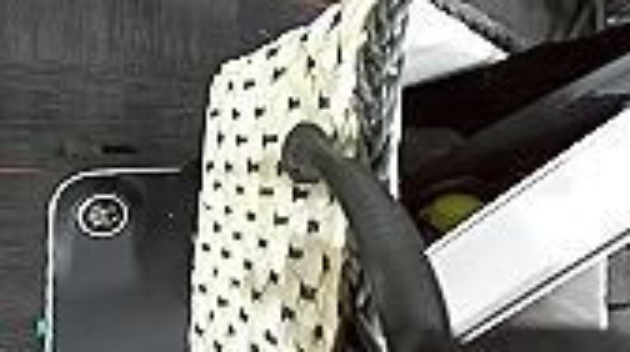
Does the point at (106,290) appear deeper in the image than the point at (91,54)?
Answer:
Nope.
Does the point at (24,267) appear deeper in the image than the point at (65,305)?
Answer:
Yep.
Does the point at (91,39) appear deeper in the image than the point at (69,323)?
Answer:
Yep.
